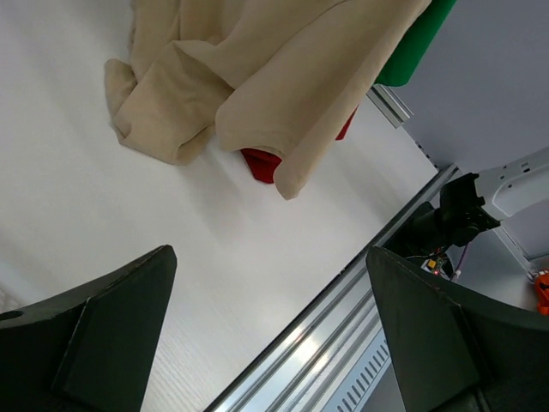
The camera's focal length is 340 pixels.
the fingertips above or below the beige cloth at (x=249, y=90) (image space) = below
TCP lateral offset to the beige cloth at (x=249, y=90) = left by 2.5 cm
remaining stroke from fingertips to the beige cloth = 21.2 cm
